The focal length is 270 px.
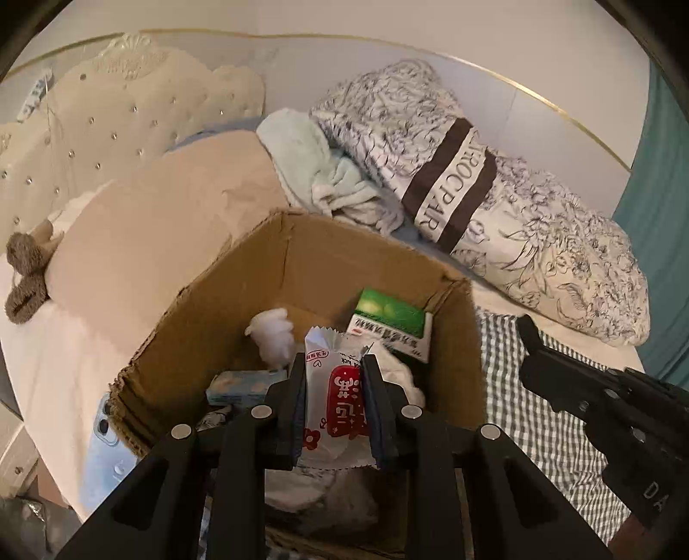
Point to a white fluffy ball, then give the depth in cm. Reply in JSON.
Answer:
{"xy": [271, 336], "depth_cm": 27.7}

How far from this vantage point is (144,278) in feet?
0.869

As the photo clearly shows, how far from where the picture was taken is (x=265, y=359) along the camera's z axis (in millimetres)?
275

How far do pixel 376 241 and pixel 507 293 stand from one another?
1.265 feet

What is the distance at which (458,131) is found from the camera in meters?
0.430

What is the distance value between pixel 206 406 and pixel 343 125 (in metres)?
0.550

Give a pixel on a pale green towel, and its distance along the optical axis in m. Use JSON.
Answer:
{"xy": [319, 172], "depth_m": 0.502}

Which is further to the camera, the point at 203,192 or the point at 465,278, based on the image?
the point at 203,192

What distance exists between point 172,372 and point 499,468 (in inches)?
7.72

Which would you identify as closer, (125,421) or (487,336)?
(125,421)

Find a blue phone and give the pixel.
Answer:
[103, 448]

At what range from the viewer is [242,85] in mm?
969

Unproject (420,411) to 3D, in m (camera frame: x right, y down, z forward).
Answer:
(0.027, 0.037, 0.077)

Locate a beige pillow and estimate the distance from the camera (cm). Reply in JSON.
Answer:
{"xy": [151, 241], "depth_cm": 28.6}

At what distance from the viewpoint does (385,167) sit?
453 mm

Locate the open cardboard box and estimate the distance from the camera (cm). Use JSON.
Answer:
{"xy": [302, 263], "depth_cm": 31.8}

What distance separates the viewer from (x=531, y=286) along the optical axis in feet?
1.436

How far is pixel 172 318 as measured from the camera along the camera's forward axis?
15.1cm

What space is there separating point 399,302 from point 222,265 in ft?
0.657

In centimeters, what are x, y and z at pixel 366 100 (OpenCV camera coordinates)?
(8.7, -54.4, 59.1)

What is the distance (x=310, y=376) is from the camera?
102 millimetres

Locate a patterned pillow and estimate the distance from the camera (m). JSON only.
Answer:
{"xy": [474, 185], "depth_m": 0.417}

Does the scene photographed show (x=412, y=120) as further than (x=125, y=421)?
Yes
